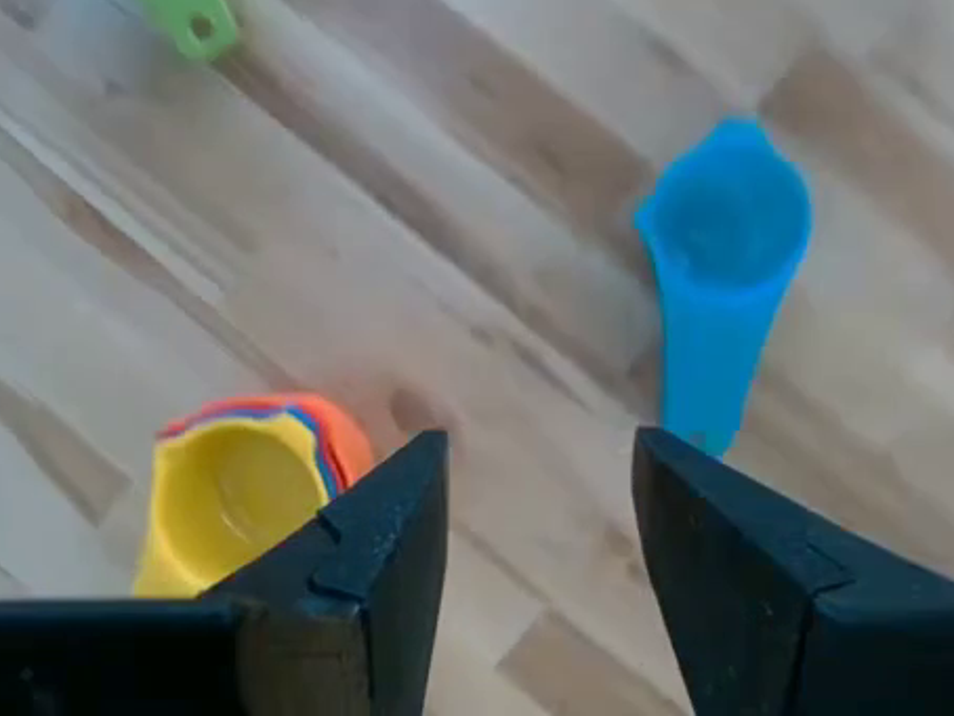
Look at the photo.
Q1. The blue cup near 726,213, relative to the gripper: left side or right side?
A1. right

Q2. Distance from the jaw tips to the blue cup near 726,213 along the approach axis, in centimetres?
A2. 18

